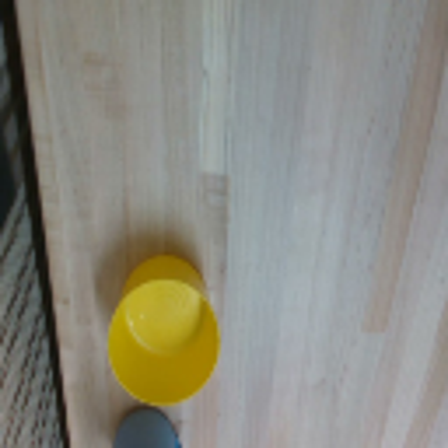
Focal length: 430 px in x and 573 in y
If someone blew on the blue cup from the side facing away from the middle of the photo, which way would it drift in the image, left or right?
Answer: Right.
If the robot was trying to centre the blue cup, did its aim overshoot to the left?
Answer: No.
